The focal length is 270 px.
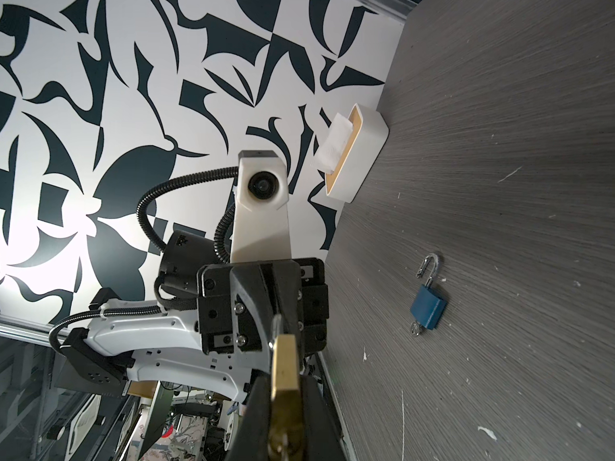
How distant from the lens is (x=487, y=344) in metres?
0.248

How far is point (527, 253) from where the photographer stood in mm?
240

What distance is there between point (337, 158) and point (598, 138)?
0.456 meters

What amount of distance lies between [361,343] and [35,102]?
859 mm

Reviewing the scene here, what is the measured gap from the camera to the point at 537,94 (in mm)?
277

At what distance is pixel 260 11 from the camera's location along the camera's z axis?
0.644 metres

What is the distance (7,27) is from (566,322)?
102.5 cm

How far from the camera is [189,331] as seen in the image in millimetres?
322

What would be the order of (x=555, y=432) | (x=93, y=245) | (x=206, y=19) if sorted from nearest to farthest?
(x=555, y=432) → (x=206, y=19) → (x=93, y=245)

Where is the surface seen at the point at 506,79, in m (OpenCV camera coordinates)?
(0.214, -0.153, 0.318)

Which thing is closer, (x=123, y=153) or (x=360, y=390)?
(x=360, y=390)

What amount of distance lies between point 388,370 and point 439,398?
87 millimetres

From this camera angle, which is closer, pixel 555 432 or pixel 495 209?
pixel 555 432

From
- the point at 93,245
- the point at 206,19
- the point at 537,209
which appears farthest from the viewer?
the point at 93,245

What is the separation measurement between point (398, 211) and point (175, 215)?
552 millimetres

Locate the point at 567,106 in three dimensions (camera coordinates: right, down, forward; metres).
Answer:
(0.215, -0.096, 0.247)

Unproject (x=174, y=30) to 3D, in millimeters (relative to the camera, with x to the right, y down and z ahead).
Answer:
(-311, -436, 615)

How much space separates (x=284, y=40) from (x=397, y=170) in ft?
1.431

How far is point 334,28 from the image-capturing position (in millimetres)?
683

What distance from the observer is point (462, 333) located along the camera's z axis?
0.275 metres

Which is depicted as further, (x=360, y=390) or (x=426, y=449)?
(x=360, y=390)

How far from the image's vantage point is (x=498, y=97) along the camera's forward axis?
1.049 feet

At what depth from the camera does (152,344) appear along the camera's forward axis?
13.74 inches
